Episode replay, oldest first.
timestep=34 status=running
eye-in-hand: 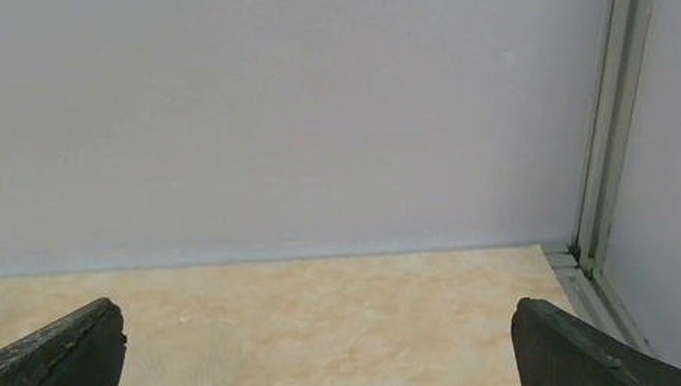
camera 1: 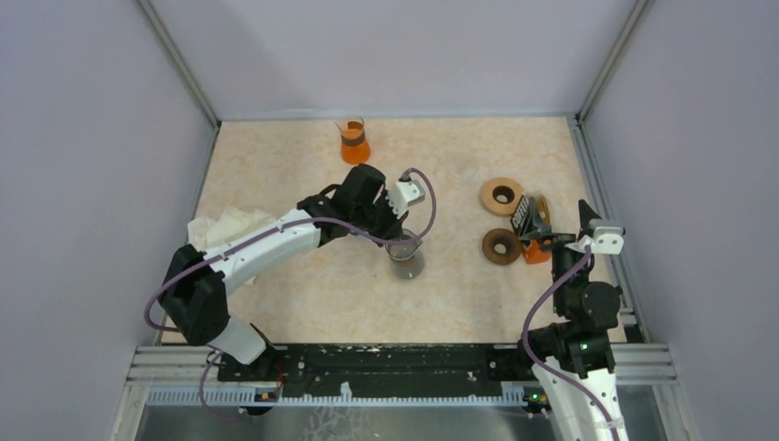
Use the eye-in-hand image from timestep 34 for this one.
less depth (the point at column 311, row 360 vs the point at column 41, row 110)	The point at column 311, row 360
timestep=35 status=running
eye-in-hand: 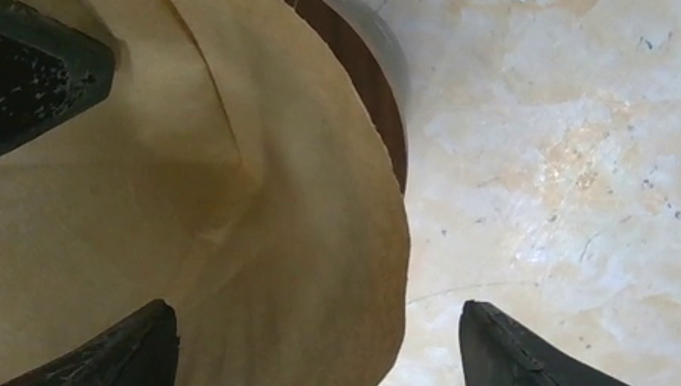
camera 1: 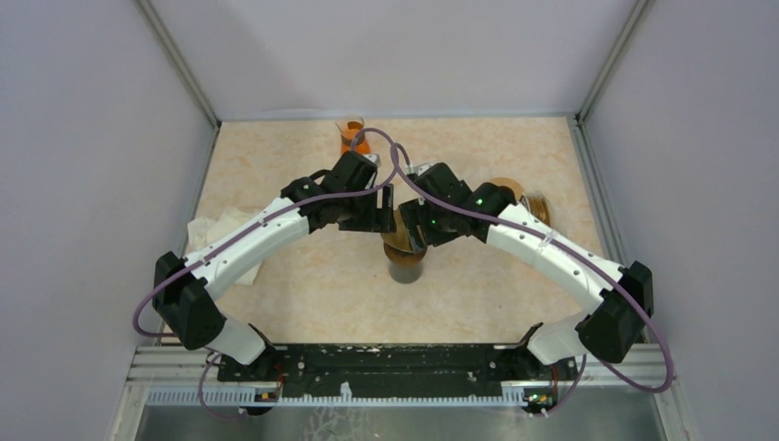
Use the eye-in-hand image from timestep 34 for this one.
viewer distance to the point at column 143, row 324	0.664 meters
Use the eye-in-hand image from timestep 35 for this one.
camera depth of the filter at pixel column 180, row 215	0.151 meters
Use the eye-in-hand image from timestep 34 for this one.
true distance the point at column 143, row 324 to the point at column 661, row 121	0.546 meters
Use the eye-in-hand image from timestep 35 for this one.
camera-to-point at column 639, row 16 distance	0.278 meters
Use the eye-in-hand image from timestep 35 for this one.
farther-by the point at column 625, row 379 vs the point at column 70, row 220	0.176 meters
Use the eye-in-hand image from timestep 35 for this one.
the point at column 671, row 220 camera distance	0.299 meters
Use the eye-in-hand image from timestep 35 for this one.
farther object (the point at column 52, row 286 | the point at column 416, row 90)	The point at column 416, row 90
